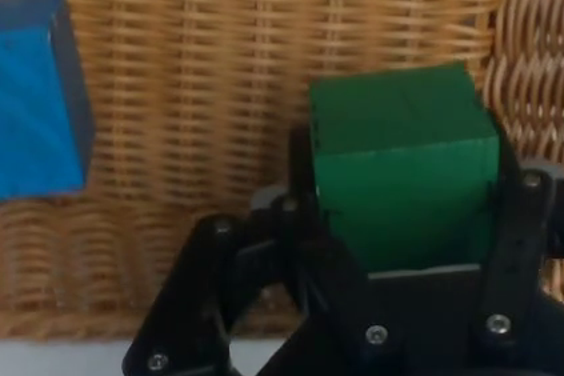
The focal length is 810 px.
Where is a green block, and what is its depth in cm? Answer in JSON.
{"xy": [406, 180], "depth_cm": 18.5}
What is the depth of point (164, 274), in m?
0.294
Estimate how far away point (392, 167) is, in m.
0.183
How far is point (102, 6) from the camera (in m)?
0.280
